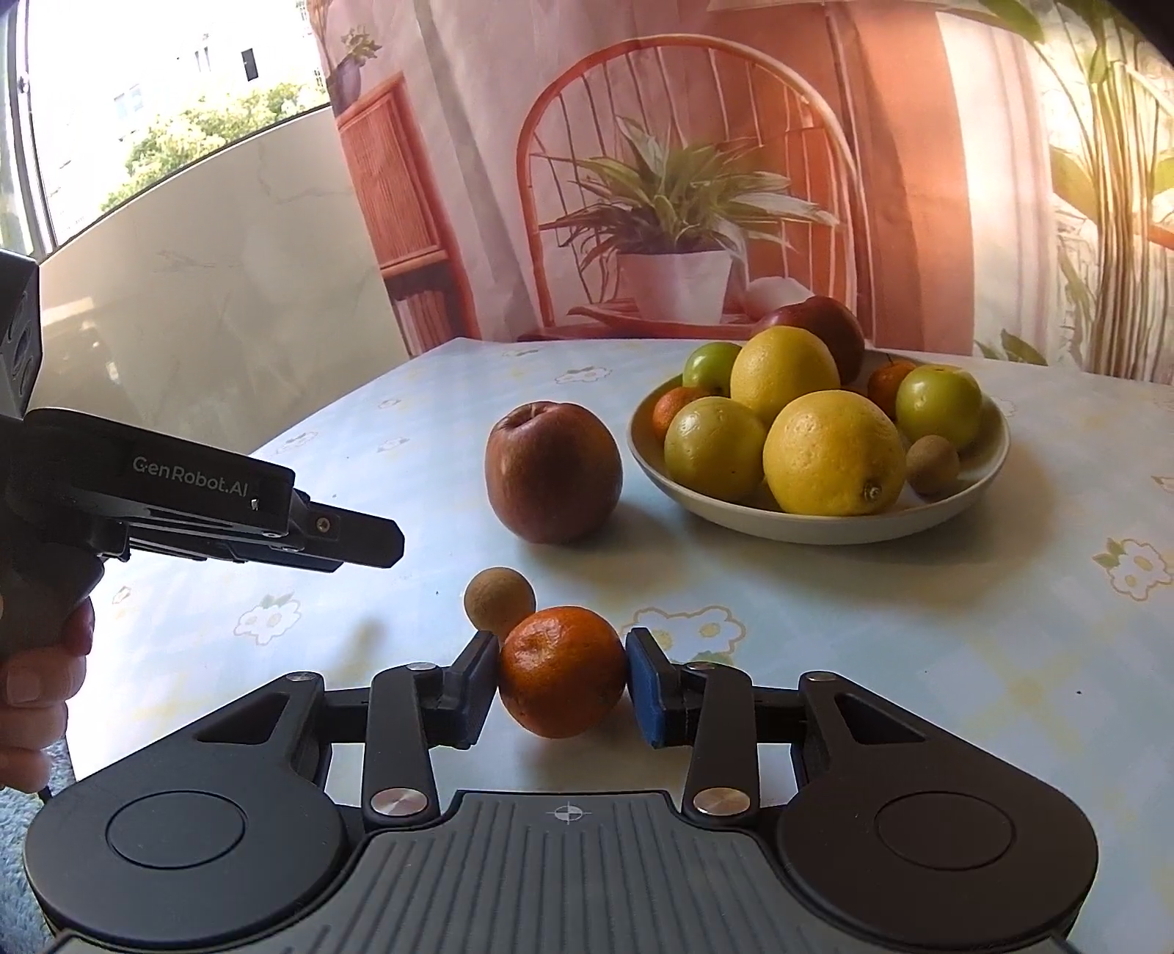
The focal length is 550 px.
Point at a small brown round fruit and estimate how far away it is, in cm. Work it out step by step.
Position in the image: (498, 597)
Edge pixels: (473, 625), (522, 576)
Span in the image = sqrt((522 - 473)^2 + (625 - 576)^2) = 69 px
True span: about 2.5 cm
Distance from the camera = focal length * true span / span in the image = 550 * 2.5 / 69 = 19.9 cm
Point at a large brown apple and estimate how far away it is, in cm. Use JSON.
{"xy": [554, 481], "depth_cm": 22.2}
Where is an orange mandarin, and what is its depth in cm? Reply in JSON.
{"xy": [563, 693], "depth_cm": 11.9}
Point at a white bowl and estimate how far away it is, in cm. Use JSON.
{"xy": [807, 526], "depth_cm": 18.3}
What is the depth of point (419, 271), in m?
0.76
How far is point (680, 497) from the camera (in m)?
0.22
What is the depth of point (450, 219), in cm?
67.5
